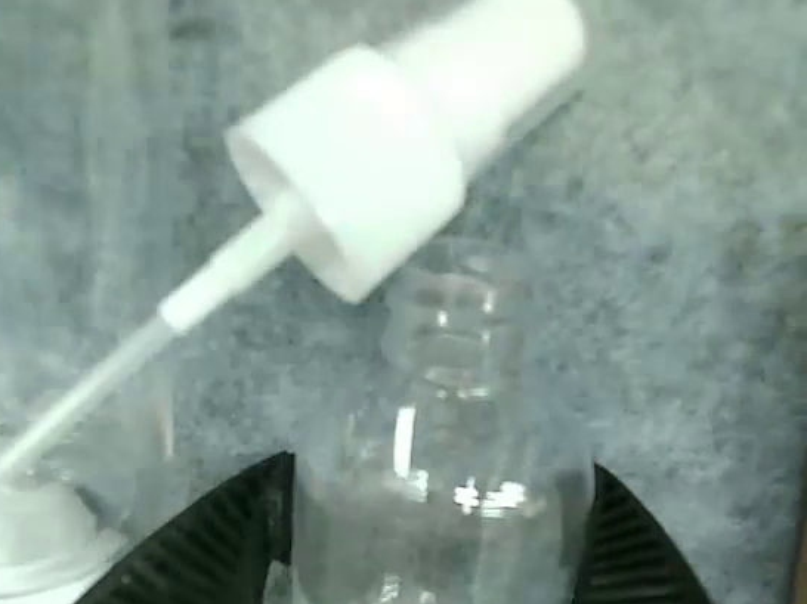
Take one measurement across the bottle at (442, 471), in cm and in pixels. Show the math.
Physical size ≈ 4.8 cm
Endpoints: (298, 470), (591, 473)
Size in pixels = √((591 − 298)² + (473 − 470)²) = 293 px
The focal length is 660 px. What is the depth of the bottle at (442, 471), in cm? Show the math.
Distance from the camera = focal length × physical size / size in pixels = 660 × 4.8 / 293 = 10.8 cm
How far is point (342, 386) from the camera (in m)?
0.109
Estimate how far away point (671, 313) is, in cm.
10.5
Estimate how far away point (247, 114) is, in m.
0.093
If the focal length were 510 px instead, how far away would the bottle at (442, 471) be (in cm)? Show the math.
Distance from the camera = focal length × physical size / size in pixels = 510 × 4.8 / 293 = 8.4 cm
